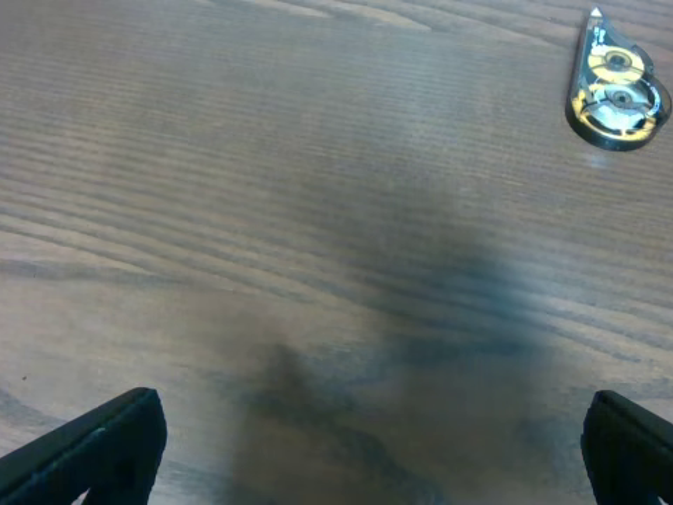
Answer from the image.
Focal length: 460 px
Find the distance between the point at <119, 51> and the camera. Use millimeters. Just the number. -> 271
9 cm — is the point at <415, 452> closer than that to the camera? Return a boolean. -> False
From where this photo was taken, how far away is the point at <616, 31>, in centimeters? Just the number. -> 23.6
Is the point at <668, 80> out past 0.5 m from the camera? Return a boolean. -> False
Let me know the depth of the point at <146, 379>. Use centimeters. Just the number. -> 18.1
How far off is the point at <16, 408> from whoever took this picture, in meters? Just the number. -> 0.180
